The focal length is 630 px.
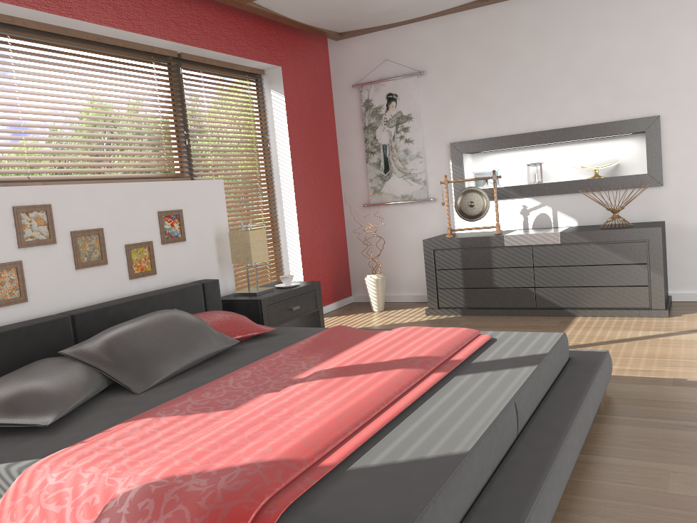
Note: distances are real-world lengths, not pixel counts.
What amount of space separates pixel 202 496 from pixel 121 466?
374mm

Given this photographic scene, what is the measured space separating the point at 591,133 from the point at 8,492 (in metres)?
4.44

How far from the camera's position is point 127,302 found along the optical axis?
3327mm

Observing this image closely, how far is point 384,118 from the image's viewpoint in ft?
18.4

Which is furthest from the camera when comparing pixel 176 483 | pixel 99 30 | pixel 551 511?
pixel 99 30

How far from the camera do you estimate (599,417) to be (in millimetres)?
2601

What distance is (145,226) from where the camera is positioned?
12.1 ft

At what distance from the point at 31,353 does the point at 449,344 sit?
73.3 inches

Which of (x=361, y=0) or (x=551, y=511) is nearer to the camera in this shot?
(x=551, y=511)

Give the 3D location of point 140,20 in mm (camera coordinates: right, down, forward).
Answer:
(-1266, -1471, 3851)

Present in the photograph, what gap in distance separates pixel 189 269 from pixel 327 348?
5.02 ft

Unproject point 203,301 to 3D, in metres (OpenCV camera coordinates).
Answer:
(-0.88, 0.24, 3.83)

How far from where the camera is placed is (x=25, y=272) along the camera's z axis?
3.04 metres

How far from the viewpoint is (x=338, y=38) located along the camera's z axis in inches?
215

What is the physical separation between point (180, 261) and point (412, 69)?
2.75m

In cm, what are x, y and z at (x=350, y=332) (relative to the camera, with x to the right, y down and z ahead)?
(1, 35, 309)

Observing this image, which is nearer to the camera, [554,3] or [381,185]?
[554,3]

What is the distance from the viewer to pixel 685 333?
148 inches

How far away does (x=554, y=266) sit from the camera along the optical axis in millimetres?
5006

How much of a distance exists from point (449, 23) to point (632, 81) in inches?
60.2

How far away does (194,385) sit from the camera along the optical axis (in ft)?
8.34

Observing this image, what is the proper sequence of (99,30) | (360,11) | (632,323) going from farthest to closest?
1. (360,11)
2. (632,323)
3. (99,30)

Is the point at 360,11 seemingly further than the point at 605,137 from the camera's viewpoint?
No
